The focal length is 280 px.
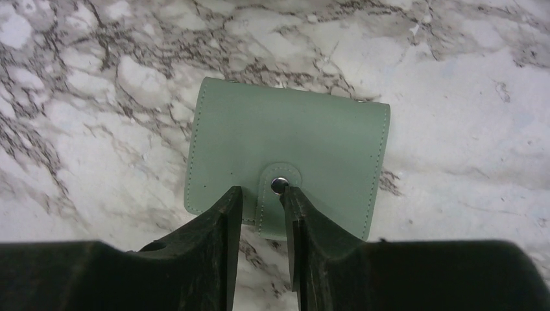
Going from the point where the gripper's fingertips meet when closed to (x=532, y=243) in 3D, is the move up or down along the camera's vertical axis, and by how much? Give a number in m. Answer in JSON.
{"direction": "down", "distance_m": 0.030}

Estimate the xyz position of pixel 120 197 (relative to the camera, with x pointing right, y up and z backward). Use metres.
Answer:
(-0.096, -0.024, -0.170)

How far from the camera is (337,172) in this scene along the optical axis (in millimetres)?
155

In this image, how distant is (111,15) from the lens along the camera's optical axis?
17.1 centimetres

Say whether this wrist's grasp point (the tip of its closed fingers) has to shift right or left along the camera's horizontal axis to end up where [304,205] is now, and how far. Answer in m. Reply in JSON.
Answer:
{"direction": "right", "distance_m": 0.018}

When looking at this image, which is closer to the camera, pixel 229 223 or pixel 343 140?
pixel 229 223

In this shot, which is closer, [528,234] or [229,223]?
[229,223]

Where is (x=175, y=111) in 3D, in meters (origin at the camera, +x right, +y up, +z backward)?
(-0.061, 0.028, -0.169)

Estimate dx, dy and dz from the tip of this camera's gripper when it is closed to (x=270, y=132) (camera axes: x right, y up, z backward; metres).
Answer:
(0.003, 0.032, -0.008)

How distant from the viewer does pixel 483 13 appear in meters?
0.160

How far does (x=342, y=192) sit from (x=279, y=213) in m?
0.037

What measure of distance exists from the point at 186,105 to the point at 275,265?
10.9cm

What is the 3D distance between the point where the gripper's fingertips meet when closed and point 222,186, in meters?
0.027

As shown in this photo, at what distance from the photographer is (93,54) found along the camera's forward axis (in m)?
0.172

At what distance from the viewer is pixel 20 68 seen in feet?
0.571

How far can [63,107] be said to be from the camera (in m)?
0.173

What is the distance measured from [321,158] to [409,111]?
0.195 ft

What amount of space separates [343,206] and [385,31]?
0.104 meters

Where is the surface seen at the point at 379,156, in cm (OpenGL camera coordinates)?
(5.6, 0.1, -15.4)

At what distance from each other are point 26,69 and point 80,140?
57 mm

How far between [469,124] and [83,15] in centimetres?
24.1

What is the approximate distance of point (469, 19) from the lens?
161 millimetres

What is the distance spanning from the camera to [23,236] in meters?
0.173

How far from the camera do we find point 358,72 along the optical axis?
0.164 meters

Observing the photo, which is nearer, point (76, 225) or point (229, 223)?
point (229, 223)
